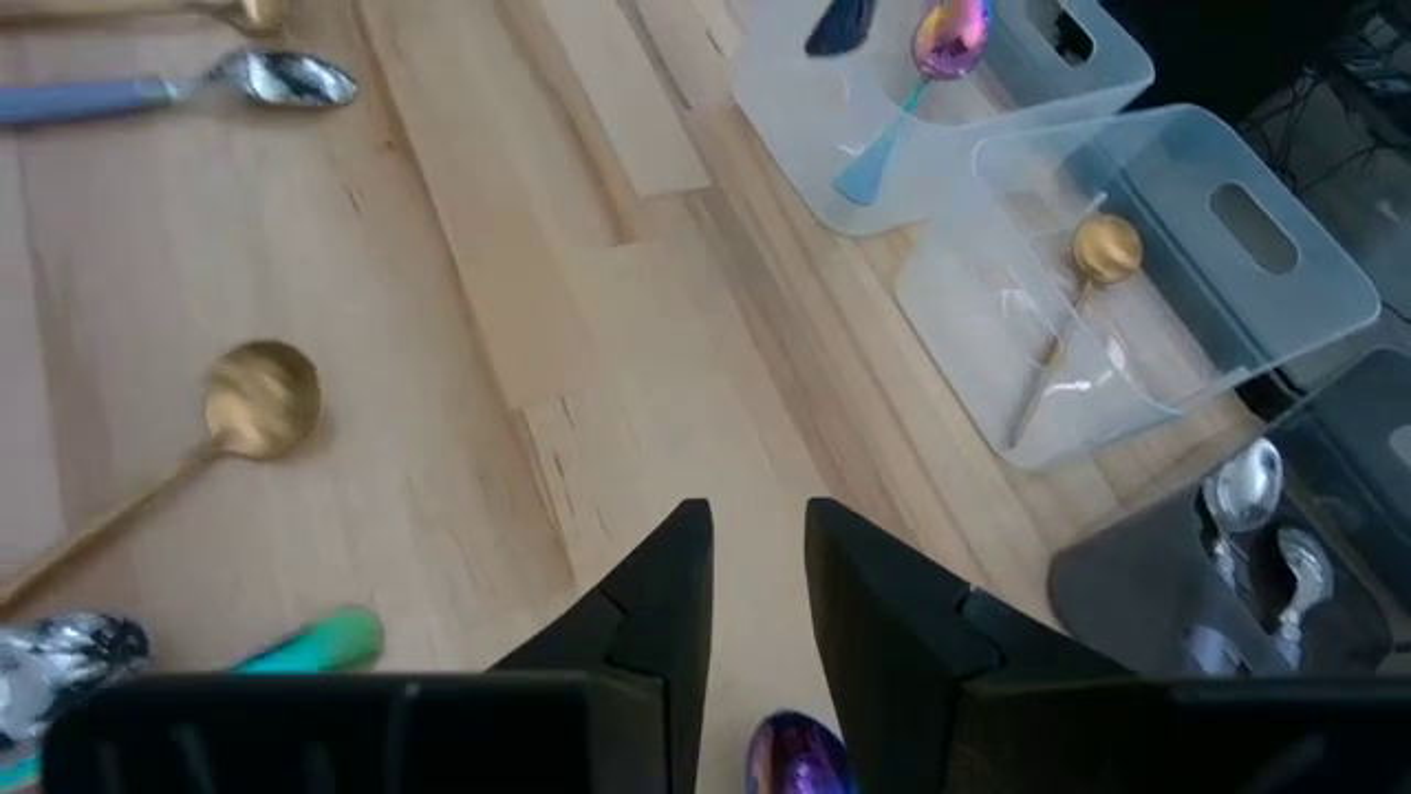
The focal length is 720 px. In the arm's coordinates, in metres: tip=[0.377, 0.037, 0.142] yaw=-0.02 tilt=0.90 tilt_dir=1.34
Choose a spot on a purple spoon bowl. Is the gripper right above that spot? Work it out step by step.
Purple spoon bowl: at (796, 759)
Where the gripper would land: (615, 679)
Gap right in the picture ~ 0.053 m
Gap up in the picture ~ -0.025 m
Picture right, in the arm's axes = (cos(yaw), sin(yaw)) = (cos(-0.02), sin(-0.02)) = (1.000, -0.020)
Picture up, in the arm's axes = (-sin(yaw), cos(yaw)) = (0.020, 1.000)
Move = gap right * picture right + gap up * picture up = 0.053 * (1.000, -0.020) + (-0.025) * (0.020, 1.000) = (0.052, -0.026) m
New position = tip + move = (0.377, 0.037) + (0.052, -0.026) = (0.429, 0.011) m
Distance to move = sqrt(0.052**2 + (-0.026)**2) = 0.058 m
Lined up (within 0.02 m)? 0.058 >= 0.02, so no
